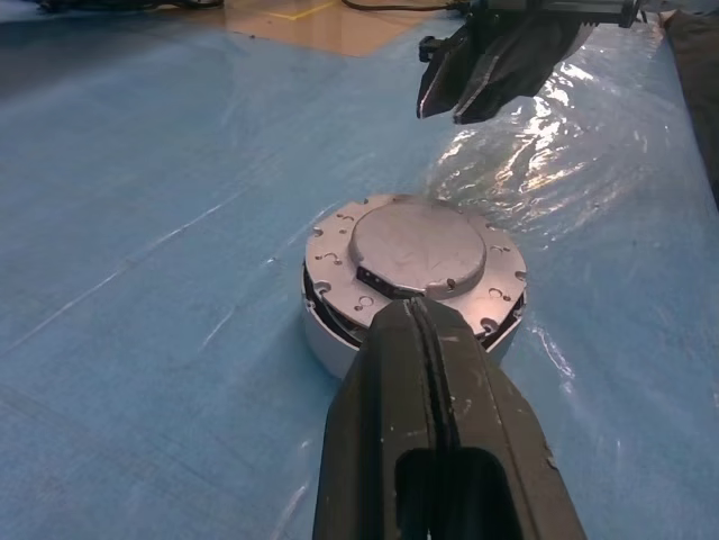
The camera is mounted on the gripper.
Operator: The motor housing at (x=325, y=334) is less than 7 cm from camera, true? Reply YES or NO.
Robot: NO
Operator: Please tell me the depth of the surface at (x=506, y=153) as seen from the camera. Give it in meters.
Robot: 0.343 m or so.
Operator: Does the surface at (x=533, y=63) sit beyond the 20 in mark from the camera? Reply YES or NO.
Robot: NO
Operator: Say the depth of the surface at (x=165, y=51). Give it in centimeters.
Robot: The camera is 48.2 cm from the surface at (x=165, y=51).
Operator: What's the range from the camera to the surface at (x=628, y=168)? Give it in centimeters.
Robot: 33.9 cm or so.
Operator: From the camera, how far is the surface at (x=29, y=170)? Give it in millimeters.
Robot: I'd estimate 293 mm.
